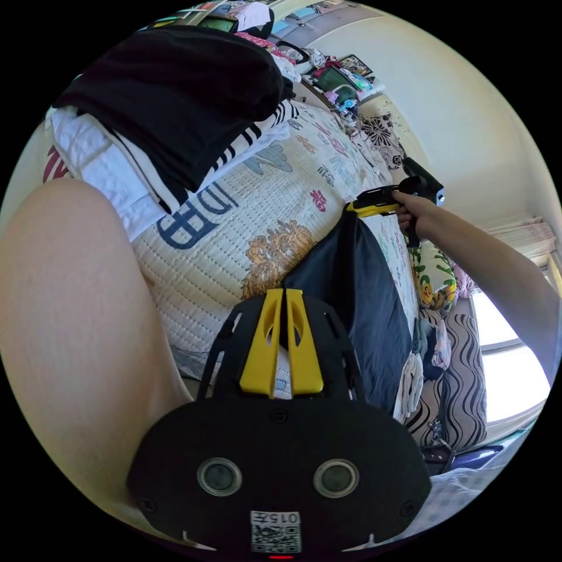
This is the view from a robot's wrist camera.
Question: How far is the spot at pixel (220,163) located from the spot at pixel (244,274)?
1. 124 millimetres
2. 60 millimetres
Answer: 1

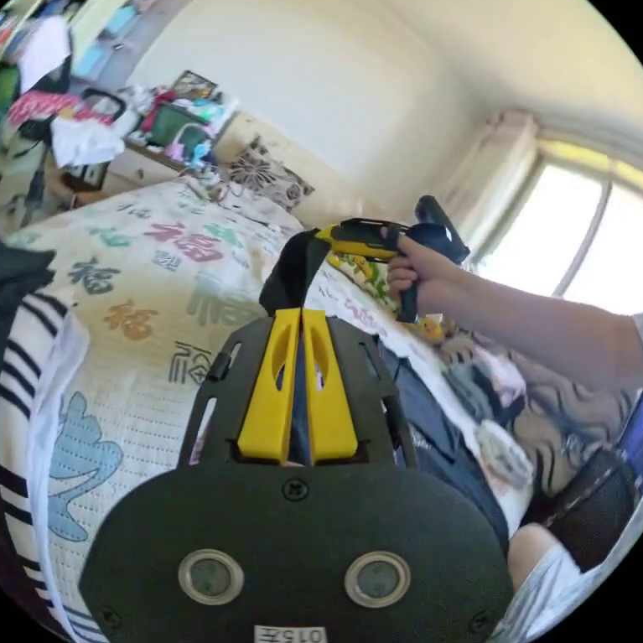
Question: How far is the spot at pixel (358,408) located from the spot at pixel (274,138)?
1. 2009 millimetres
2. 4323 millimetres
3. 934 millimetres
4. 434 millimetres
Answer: 1

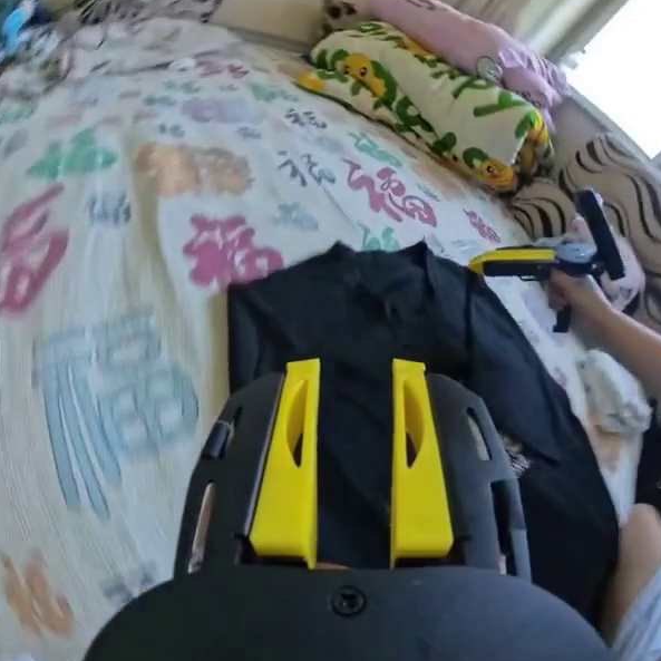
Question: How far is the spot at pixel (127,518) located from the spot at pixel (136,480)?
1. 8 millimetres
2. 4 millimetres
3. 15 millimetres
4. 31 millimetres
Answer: 4

